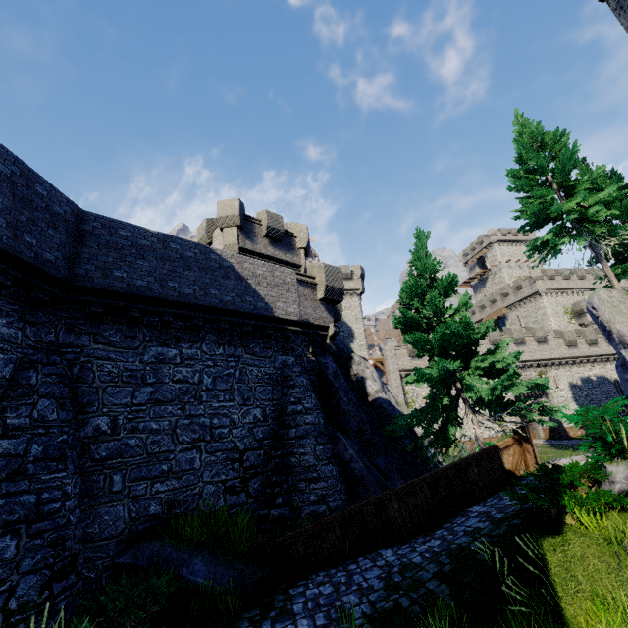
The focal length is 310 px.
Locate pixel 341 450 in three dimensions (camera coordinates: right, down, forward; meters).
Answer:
(1.07, 5.24, 12.02)

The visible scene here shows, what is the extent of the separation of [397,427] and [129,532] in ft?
28.3

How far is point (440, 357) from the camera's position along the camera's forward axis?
12.5 meters

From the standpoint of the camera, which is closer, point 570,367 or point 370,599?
point 370,599

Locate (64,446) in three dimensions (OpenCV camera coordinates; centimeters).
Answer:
(-595, 317, 748)

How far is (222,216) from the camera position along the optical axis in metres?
18.7

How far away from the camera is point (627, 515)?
5520 mm

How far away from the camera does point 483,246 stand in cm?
6812

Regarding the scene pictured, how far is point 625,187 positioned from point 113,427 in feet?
95.6

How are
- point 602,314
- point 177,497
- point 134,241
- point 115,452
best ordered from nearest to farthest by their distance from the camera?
point 115,452 < point 177,497 < point 134,241 < point 602,314

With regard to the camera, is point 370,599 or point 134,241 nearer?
point 370,599

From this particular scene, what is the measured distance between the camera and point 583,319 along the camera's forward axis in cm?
4756

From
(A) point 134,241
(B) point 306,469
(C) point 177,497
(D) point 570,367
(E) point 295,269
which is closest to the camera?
(C) point 177,497

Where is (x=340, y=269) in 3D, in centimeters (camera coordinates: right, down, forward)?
(134, -231, 1622)

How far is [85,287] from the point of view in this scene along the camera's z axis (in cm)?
909

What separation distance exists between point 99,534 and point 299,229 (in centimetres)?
1892

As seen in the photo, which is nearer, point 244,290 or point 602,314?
point 244,290

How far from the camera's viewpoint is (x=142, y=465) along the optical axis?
29.7 ft

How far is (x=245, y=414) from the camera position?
11.6m

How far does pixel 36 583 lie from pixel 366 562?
6986mm

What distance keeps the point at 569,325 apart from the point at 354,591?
56.5m

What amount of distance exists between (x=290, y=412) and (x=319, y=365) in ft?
9.71

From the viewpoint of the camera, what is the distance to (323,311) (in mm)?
15406
